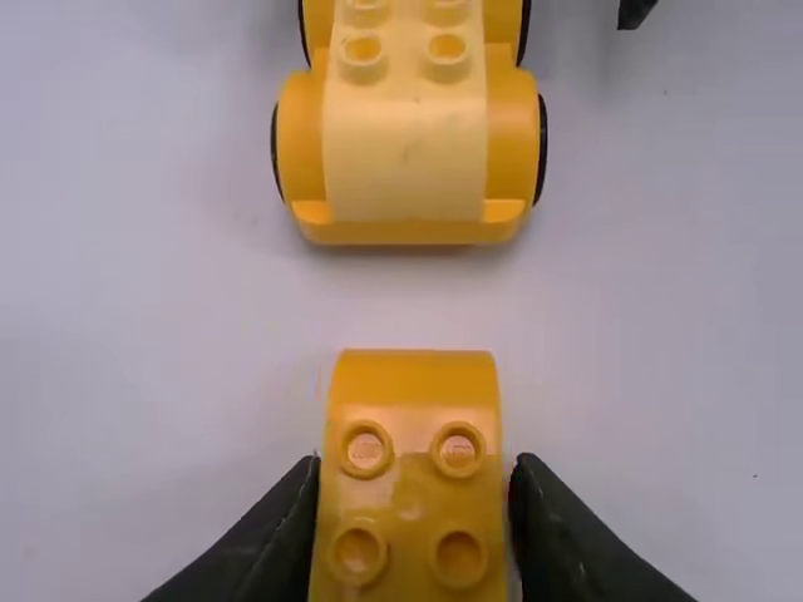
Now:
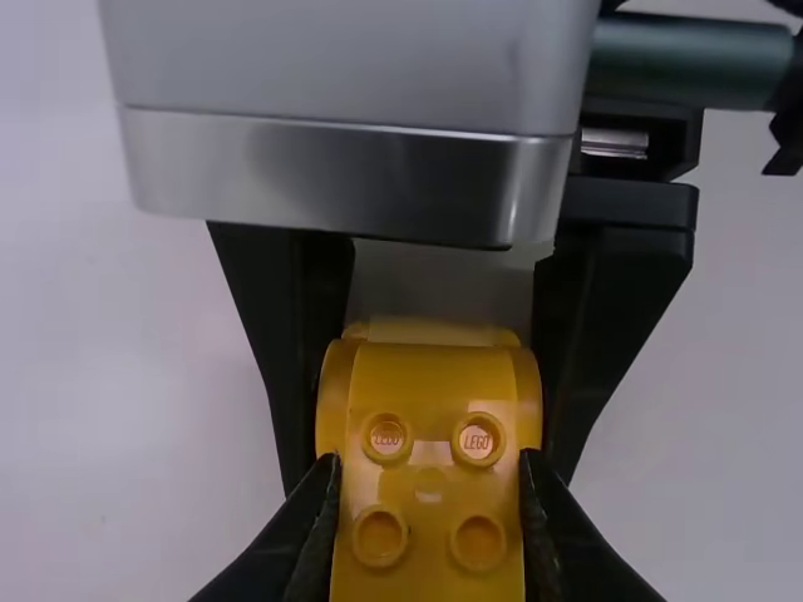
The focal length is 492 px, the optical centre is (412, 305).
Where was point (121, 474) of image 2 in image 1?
[97, 157]
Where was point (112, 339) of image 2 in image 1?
[83, 55]
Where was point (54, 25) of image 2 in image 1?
out of view
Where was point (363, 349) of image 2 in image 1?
moved
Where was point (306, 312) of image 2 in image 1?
moved
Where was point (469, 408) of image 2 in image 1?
moved
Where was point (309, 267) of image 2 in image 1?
moved
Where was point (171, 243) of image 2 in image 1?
out of view
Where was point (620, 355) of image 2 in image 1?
moved
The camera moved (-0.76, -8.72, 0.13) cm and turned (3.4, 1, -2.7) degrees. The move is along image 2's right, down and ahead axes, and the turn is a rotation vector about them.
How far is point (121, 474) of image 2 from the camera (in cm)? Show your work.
In image 1: (97, 157)
Lens distortion: small
Corrected for the turn = (97, 157) rotated by (-3.4, -1, 2.7) degrees = (97, 172)
Disparity in y = 172 - 474 = -302 px
Pixels from centre = 172 - 305 = -133 px
Depth = (focal length * move down - pixels from centre * move ahead) / disparity = (492 * (-8.72) - (-133) * 0.13) / (-302) = (-4290.24 - (-17.29)) / (-302) = -4272.95 / (-302) = 14.1 cm
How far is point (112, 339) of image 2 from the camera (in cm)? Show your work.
In image 1: (83, 55)
Lens distortion: small
Corrected for the turn = (83, 55) rotated by (-3.4, -1, 2.7) degrees = (91, 73)
Disparity in y = 73 - 339 = -266 px
Pixels from centre = 73 - 305 = -232 px
Depth = (focal length * move down - pixels from centre * move ahead) / disparity = (492 * (-8.72) - (-232) * 0.13) / (-266) = (-4290.24 - (-30.16)) / (-266) = -4260.08 / (-266) = 16.0 cm
